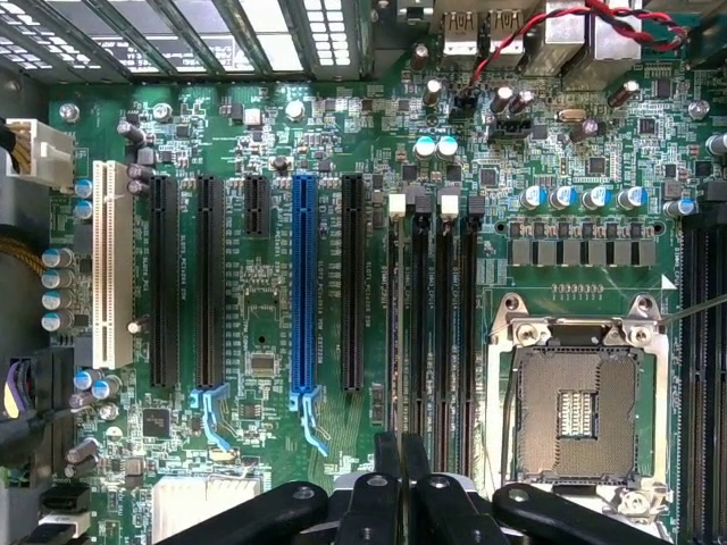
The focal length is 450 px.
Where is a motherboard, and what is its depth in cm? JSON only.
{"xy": [309, 269], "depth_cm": 18.8}
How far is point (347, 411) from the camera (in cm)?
19.5
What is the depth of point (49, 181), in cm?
18.3
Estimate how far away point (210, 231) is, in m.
0.190
